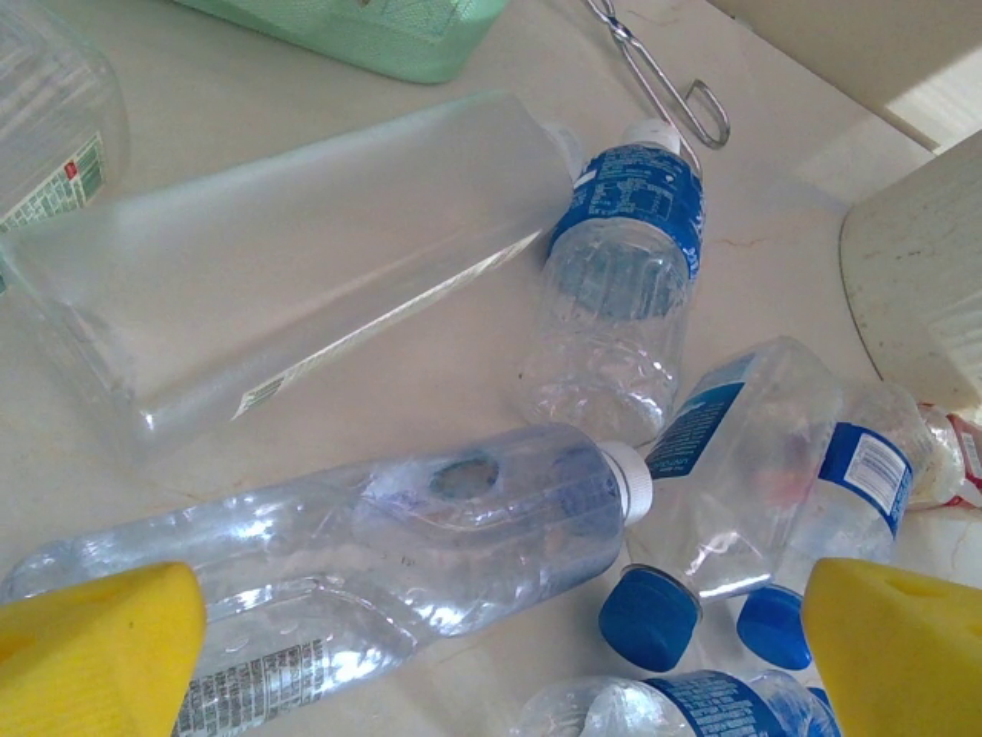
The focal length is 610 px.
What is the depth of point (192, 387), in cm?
13.7
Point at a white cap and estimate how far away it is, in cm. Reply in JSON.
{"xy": [632, 482], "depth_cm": 21.3}
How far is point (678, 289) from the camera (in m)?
0.232
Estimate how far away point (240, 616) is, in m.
0.130
